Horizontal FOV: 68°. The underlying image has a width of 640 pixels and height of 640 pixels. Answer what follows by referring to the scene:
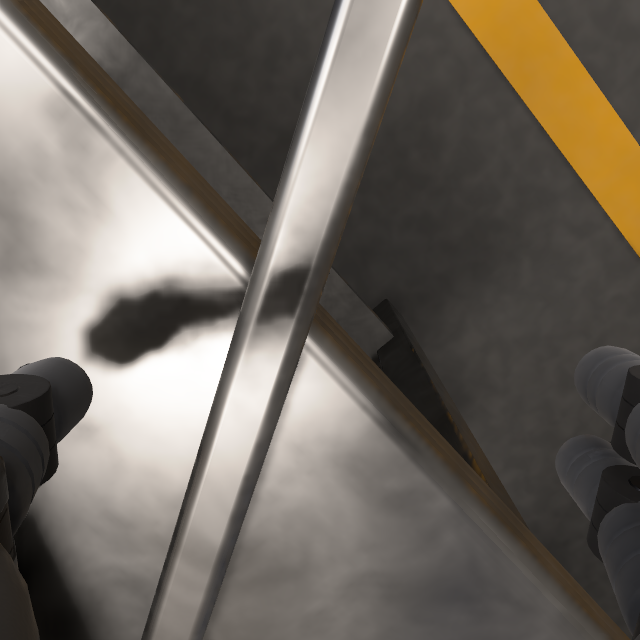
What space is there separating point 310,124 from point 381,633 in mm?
208

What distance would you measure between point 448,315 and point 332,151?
94.6 centimetres

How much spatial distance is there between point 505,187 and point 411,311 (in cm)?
31.7

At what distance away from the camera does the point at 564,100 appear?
36.37 inches

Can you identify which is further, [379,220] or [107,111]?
[379,220]

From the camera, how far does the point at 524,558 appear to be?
200mm

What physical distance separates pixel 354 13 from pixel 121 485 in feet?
0.608

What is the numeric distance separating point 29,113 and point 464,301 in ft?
3.181

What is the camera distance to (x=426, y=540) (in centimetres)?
19.5

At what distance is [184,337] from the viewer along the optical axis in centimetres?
17.5

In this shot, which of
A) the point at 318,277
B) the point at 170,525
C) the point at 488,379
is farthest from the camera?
the point at 488,379

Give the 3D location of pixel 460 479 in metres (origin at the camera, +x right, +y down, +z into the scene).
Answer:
(0.057, 0.065, 0.195)

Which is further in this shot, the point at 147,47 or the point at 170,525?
the point at 147,47

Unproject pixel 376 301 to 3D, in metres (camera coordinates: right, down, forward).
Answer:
(0.123, -0.040, 1.038)

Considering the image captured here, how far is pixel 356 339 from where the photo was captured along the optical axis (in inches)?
31.51

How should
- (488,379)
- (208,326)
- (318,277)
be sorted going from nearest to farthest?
(318,277)
(208,326)
(488,379)

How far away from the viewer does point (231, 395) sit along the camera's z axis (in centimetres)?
16.1

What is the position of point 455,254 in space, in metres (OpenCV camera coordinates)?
(0.287, -0.139, 1.009)

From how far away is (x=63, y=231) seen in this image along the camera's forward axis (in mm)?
166

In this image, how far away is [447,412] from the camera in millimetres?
496

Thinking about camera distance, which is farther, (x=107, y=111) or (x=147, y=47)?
(x=147, y=47)

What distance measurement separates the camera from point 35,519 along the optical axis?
0.196 meters

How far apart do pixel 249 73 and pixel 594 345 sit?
927mm
